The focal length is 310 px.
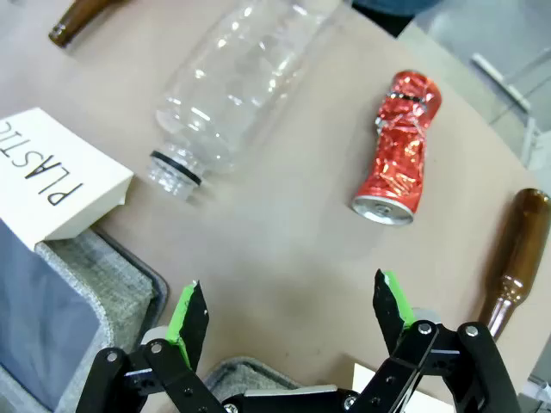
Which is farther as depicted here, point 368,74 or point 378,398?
point 368,74

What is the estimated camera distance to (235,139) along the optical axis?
0.258m

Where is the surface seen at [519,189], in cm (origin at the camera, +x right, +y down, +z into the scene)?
(29.2, -2.7, 29.5)

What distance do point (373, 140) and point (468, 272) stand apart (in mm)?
166

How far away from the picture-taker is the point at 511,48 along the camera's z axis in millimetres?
1117

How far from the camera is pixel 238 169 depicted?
0.841ft

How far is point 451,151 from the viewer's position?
28.5cm

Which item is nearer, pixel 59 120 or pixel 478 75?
pixel 59 120

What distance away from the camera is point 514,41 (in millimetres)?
1063

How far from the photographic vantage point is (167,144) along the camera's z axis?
25.0 cm

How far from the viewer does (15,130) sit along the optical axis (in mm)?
173

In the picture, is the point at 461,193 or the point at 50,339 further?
the point at 461,193

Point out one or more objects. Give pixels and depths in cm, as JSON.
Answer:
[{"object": "dented shiny red can", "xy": [400, 151], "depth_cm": 23.1}]

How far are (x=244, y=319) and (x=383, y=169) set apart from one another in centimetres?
16.2

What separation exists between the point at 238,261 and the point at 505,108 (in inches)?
68.40

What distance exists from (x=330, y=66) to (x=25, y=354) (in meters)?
0.408

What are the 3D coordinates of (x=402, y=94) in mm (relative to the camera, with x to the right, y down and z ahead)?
(108, -100, 239)

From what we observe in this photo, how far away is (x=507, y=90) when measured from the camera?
4.201 ft
